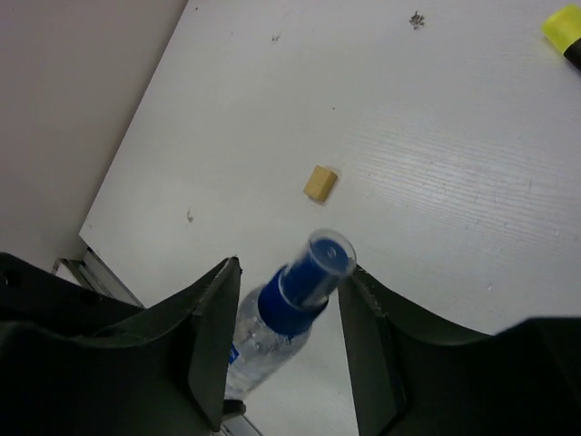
**Question:** I need the actual distance from the bottle @ (277, 313) to the small tan block @ (318, 188), not the on-screen one. Reply in plain English.
**Answer:** 0.244 metres or so.

**Question:** Can I get the width of the small tan block @ (318, 188)? Reply in plain English.
**Answer:** 0.026 metres

**Question:** Checking: how far is the small tan block @ (318, 188) from my camera right now? Reply in plain English.
**Answer:** The depth is 0.364 metres.

